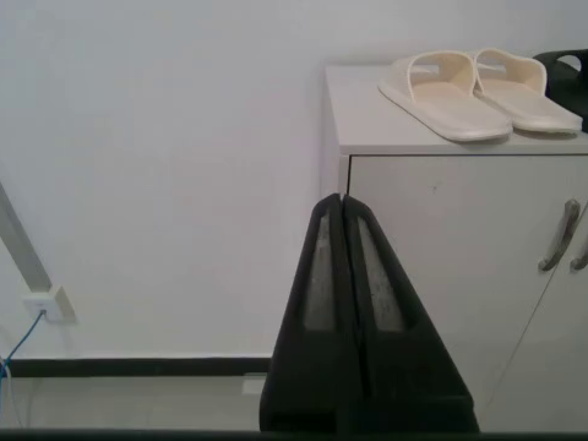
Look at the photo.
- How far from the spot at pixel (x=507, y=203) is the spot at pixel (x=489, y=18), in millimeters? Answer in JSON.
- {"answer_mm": 282}
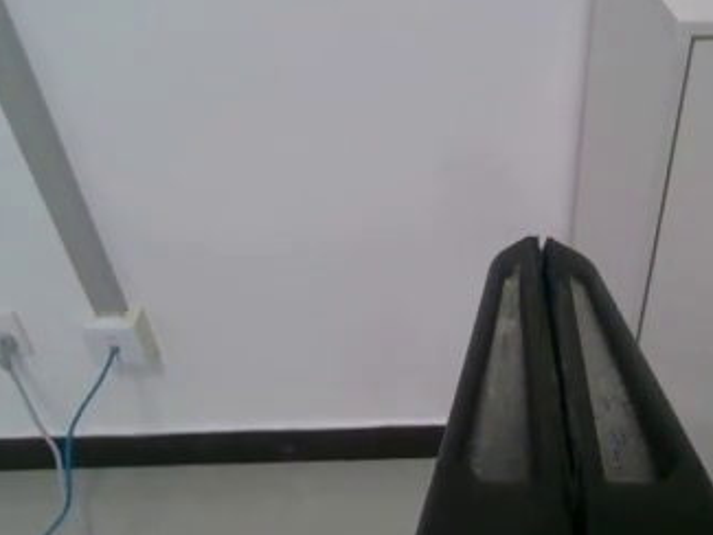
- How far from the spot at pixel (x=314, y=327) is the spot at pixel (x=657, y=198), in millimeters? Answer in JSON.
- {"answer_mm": 464}
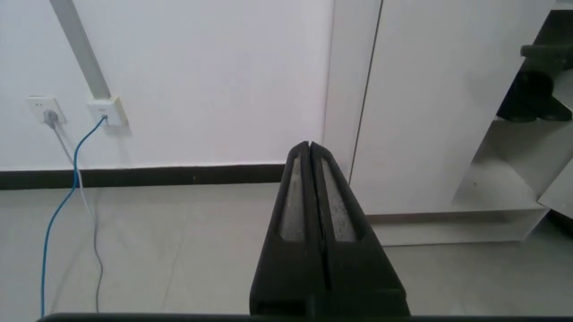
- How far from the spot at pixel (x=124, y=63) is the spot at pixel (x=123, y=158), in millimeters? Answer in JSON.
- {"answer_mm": 241}
